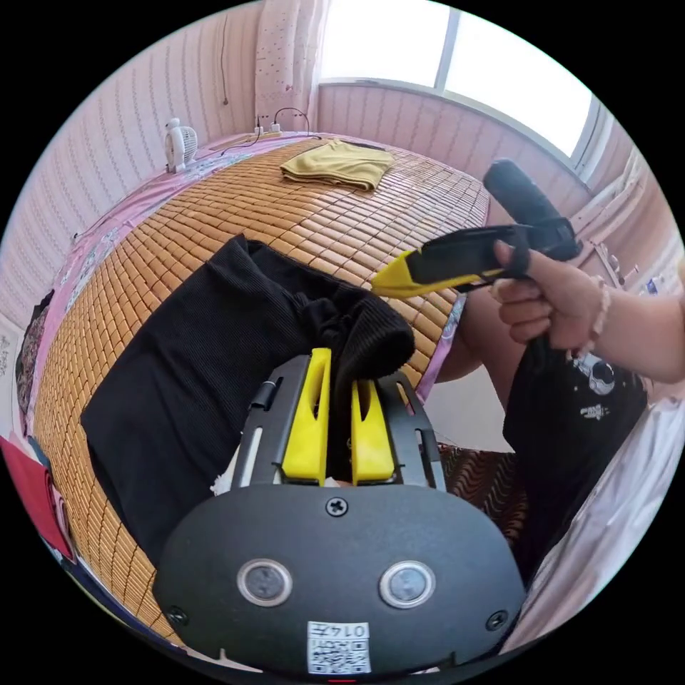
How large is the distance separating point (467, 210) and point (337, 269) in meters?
0.51

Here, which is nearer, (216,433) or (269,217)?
(216,433)

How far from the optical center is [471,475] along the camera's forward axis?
1.155 feet

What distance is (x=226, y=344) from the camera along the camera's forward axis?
0.23 m

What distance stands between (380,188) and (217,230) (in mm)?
435

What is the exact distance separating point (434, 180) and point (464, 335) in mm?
602

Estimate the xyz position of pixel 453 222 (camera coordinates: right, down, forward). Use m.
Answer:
(0.275, -0.319, 0.406)

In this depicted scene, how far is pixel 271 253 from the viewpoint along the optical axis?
30.3 centimetres

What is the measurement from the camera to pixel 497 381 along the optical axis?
0.962ft

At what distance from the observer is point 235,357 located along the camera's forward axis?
8.81 inches

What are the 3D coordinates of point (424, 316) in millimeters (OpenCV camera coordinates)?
(121, -49, 287)

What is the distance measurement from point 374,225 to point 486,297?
25.9 centimetres

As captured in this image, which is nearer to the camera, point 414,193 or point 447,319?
point 447,319

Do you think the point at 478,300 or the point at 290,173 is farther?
the point at 290,173

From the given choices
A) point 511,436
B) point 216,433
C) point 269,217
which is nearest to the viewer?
point 216,433

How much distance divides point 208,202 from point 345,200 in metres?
0.41

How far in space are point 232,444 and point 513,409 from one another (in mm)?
391

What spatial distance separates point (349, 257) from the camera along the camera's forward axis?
0.32 m

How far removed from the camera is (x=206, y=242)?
13.17 inches

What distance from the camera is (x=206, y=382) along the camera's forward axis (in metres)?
0.21

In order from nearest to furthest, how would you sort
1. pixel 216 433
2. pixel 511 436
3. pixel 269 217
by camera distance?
pixel 216 433 < pixel 511 436 < pixel 269 217

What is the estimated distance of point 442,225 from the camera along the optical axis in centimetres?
39.5

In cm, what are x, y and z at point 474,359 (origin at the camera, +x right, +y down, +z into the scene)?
(28.0, 2.2, 38.0)
